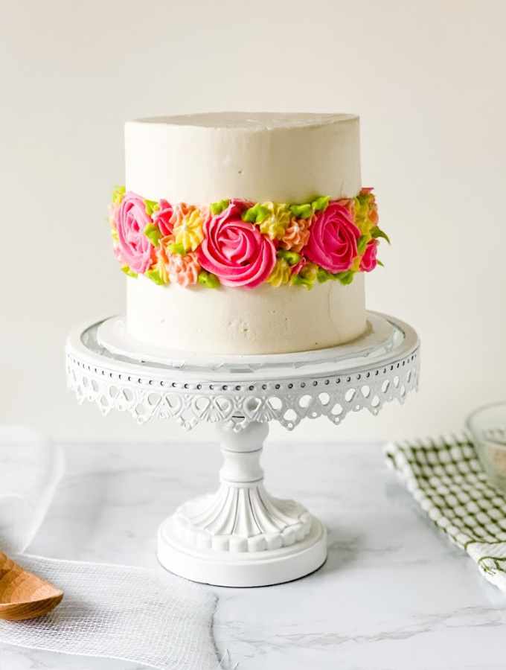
Distance of the white cake stand located at <242, 426> relative to the pink rosette located at <134, 234>? Tell me briefly.
About 160 millimetres, straight-line.
Distance of the cake located at <245, 233> relative to the buttercream flower band located at <245, 241>? Tell me briefly.
About 6 millimetres, straight-line.
Estimate depth: the cake located at <245, 233>. Tell me briefly.
Roughly 1022 millimetres from the viewpoint.
Can the hand, opened 380 millimetres, get around the cake located at <245, 233>?
Yes.
